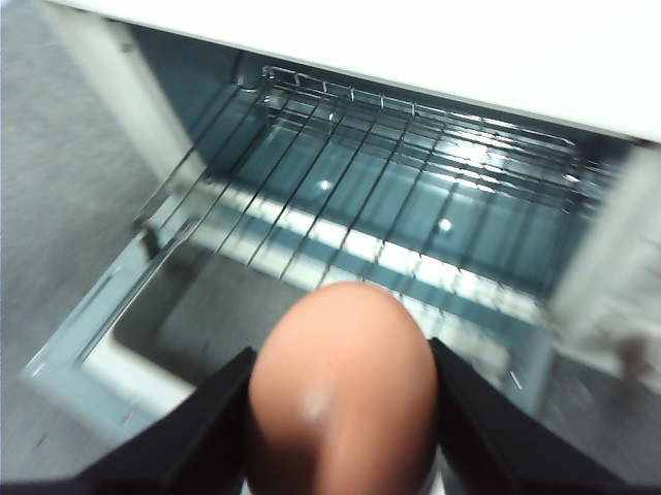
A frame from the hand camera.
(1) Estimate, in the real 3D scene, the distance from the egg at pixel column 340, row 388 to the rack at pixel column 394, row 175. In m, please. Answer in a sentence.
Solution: Taking depth into account, the egg at pixel column 340, row 388 and the rack at pixel column 394, row 175 are 0.299 m apart.
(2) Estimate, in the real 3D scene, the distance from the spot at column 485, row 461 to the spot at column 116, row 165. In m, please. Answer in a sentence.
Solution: Taking depth into account, the spot at column 485, row 461 and the spot at column 116, row 165 are 0.457 m apart.
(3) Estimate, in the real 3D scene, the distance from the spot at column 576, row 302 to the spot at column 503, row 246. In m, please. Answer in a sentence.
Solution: Taking depth into account, the spot at column 576, row 302 and the spot at column 503, row 246 are 0.099 m apart.
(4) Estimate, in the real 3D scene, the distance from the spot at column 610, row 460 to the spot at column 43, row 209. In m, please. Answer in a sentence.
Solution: Taking depth into account, the spot at column 610, row 460 and the spot at column 43, row 209 are 0.484 m apart.
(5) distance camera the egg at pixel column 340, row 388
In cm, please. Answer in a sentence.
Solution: Measured from the camera, the egg at pixel column 340, row 388 is 9.0 cm away.
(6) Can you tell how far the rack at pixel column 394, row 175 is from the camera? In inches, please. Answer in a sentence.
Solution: The depth of the rack at pixel column 394, row 175 is 14.7 in.
